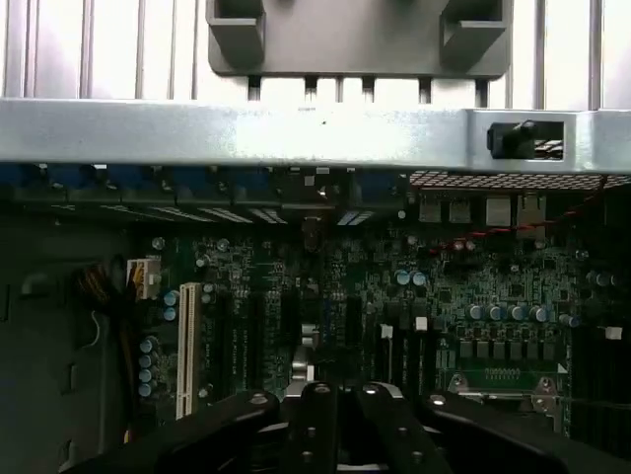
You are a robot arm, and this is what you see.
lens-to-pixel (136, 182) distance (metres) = 0.13
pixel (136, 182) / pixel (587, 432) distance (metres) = 0.29
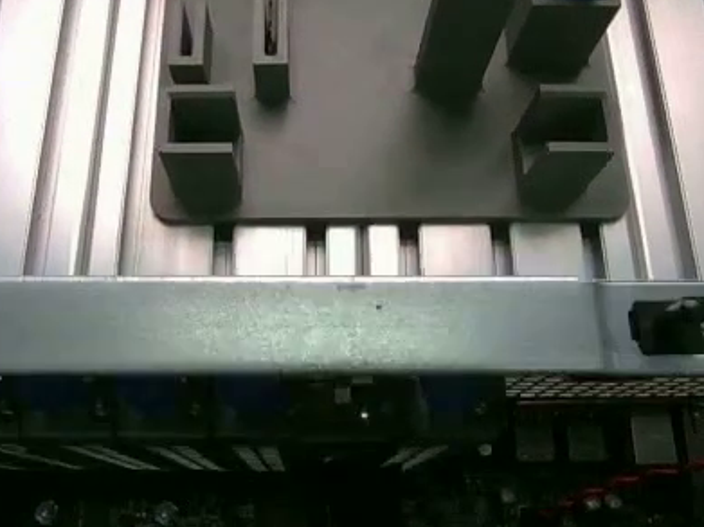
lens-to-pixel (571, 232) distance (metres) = 0.31
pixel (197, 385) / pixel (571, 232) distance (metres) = 0.21
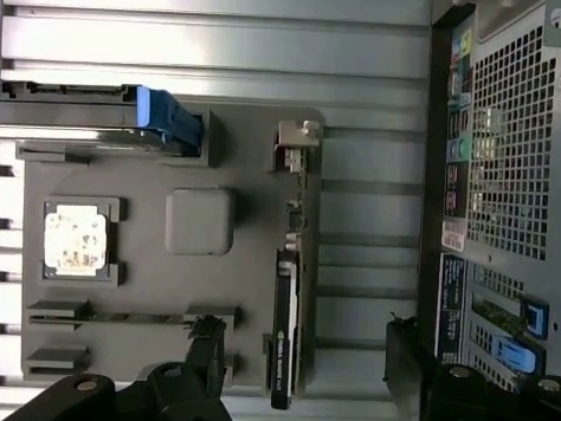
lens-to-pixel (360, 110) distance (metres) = 0.35
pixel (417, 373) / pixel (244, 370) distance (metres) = 0.26
